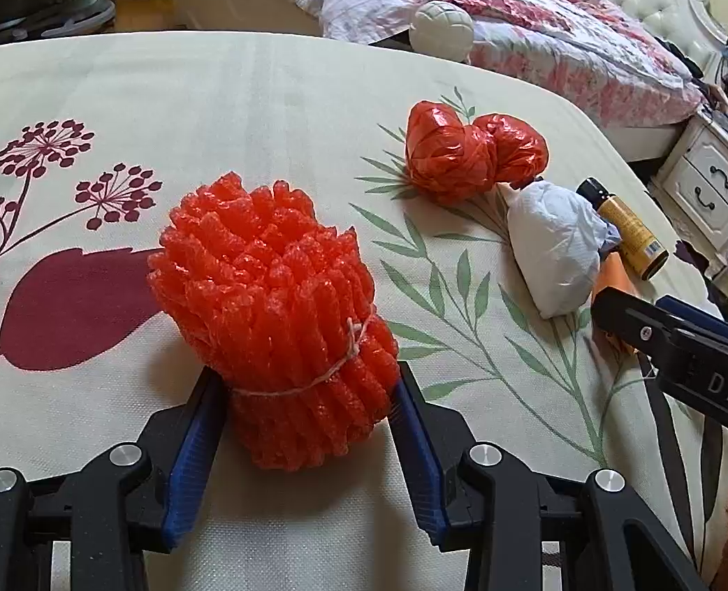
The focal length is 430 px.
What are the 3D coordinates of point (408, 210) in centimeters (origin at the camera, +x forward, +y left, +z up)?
(19.6, -2.1, 3.9)

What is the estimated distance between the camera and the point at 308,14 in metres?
0.590

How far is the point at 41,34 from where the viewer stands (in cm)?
133.4

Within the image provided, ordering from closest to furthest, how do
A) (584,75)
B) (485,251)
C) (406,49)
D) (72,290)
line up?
1. (72,290)
2. (485,251)
3. (406,49)
4. (584,75)

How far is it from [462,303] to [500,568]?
0.408 ft

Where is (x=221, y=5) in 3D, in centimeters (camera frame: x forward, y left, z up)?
(120.8, 47.3, 102.3)

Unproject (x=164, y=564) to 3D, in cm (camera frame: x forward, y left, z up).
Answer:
(8.9, 4.9, -7.2)

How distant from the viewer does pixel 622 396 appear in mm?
165

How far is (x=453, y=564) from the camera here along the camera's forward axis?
0.109 metres

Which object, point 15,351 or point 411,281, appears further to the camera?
point 411,281

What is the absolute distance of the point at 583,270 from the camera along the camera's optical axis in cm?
15.8

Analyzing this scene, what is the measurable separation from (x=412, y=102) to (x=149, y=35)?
215 millimetres

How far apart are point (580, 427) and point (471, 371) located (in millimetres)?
53

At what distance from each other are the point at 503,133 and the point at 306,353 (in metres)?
0.160

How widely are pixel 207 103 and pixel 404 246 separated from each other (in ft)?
0.465

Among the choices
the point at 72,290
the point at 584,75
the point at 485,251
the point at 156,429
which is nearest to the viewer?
the point at 156,429

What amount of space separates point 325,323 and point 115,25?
7.919ft

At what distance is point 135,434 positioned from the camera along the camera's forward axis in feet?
0.353

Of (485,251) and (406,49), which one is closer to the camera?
(485,251)

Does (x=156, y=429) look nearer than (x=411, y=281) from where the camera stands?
Yes

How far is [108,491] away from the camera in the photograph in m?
0.060

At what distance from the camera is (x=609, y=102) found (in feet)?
3.039

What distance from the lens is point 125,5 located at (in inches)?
70.94
